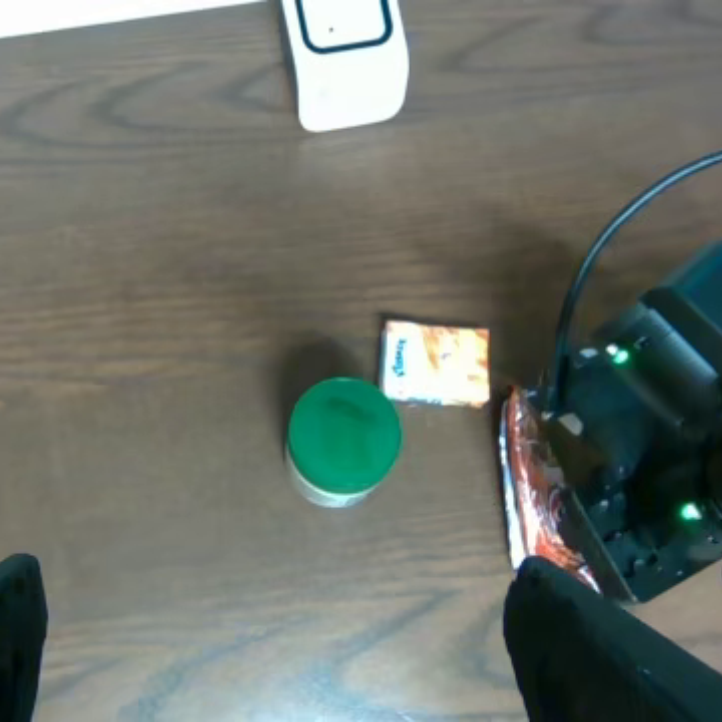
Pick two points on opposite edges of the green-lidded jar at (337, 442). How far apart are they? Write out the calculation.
True size ≈ 6.4 cm
Opposite edges: (287, 442), (400, 442)
Size in the image = 400 − 287 = 113 px
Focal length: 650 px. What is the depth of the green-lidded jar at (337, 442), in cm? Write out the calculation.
Distance from the camera = focal length × true size ÷ size in the image = 650 × 6.4 ÷ 113 = 36.8 cm
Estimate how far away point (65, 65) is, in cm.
56.9
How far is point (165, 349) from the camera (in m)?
0.481
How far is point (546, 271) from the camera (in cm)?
50.4
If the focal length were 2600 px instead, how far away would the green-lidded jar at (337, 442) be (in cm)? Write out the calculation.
Distance from the camera = focal length × true size ÷ size in the image = 2600 × 6.4 ÷ 113 = 147.3 cm
